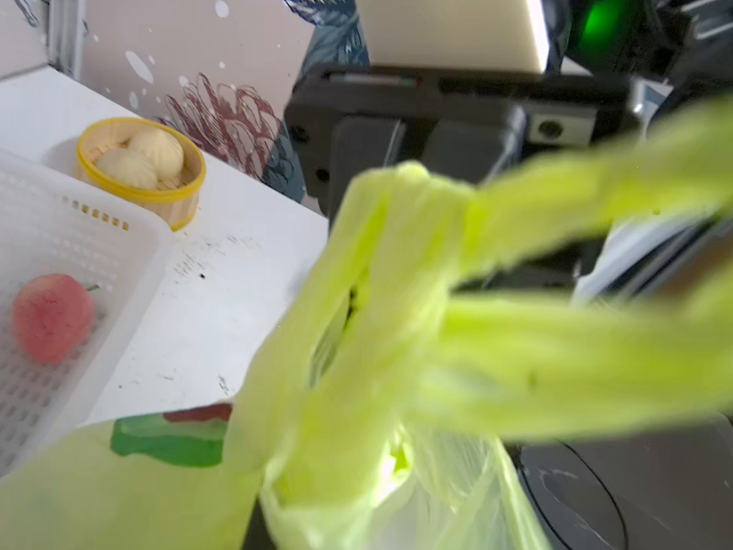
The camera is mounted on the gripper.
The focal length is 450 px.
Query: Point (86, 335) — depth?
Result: roughly 0.37 m
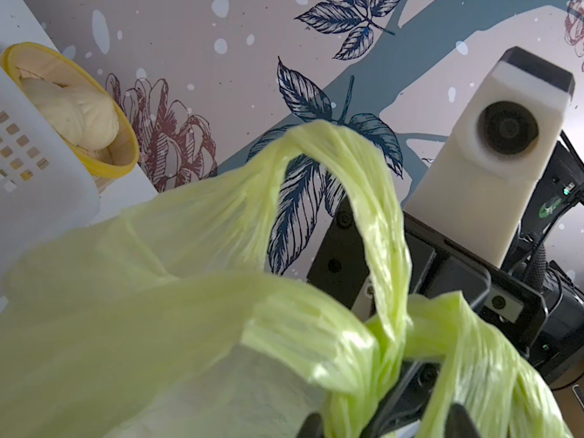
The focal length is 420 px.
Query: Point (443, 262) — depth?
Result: roughly 0.16 m
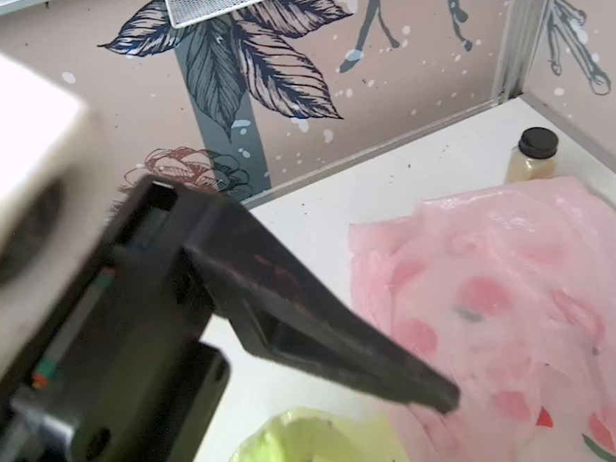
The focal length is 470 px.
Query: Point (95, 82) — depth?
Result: roughly 0.57 m
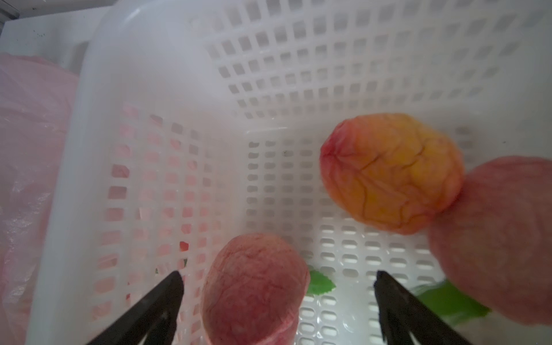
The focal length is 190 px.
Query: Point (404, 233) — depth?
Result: roughly 0.10 m
